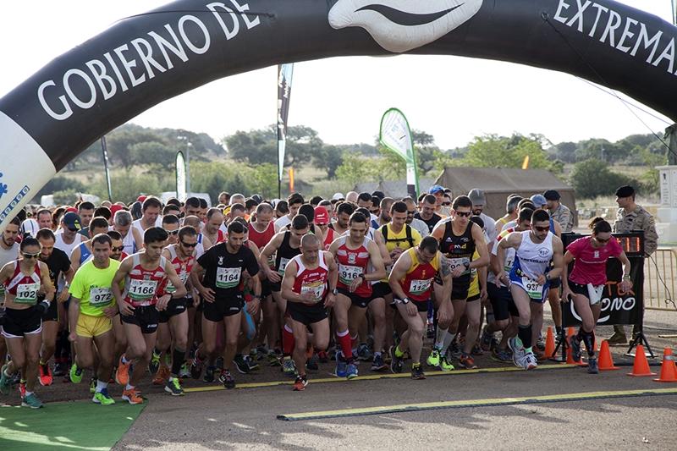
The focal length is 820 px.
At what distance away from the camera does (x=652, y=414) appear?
7785mm

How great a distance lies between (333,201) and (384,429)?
28.0ft

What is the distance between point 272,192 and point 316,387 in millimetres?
68453

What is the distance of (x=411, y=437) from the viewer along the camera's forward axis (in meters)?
7.13

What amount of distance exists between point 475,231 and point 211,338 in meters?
3.49

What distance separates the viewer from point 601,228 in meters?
10.1

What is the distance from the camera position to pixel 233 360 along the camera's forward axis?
35.1 feet

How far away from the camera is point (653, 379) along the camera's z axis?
376 inches

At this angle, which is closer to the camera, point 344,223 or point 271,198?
point 344,223

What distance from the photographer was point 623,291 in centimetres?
1082

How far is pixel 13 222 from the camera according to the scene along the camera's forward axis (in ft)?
31.2

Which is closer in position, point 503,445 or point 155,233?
point 503,445

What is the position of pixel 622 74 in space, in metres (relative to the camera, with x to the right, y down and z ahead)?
(3.28, -1.75, 9.54)

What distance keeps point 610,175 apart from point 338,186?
24.8m

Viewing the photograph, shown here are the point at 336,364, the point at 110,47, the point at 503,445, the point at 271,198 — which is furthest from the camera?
the point at 271,198

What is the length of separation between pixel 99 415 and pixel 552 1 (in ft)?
21.6

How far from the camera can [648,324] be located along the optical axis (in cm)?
1354

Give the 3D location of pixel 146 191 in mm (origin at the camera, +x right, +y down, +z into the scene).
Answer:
(-18352, -3241, 78938)

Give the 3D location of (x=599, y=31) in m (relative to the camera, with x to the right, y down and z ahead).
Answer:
(2.94, -2.19, 9.30)

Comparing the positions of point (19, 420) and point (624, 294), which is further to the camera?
point (624, 294)

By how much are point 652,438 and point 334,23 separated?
5111mm

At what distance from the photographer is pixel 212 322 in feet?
31.7

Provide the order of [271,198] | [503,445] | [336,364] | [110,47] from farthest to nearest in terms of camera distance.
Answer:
1. [271,198]
2. [336,364]
3. [110,47]
4. [503,445]
